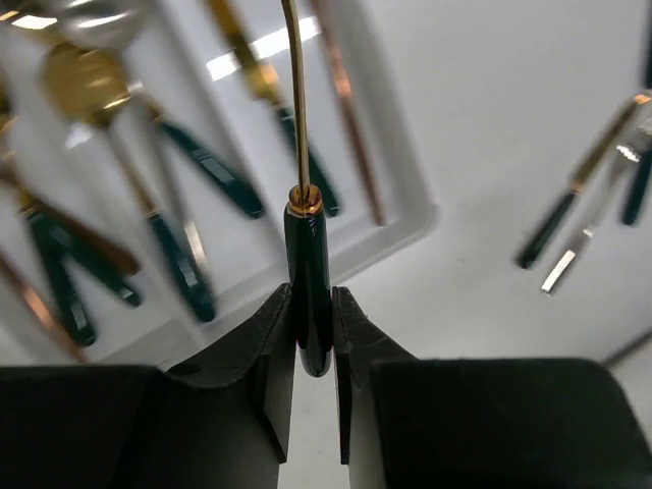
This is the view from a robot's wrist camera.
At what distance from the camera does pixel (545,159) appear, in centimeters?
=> 35.0 cm
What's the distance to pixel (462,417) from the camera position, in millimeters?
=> 31 mm
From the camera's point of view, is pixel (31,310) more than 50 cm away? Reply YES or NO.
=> NO
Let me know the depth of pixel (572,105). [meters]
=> 0.343 m
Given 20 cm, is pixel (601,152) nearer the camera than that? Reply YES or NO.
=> NO
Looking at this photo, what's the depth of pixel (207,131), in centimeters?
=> 25.0 cm
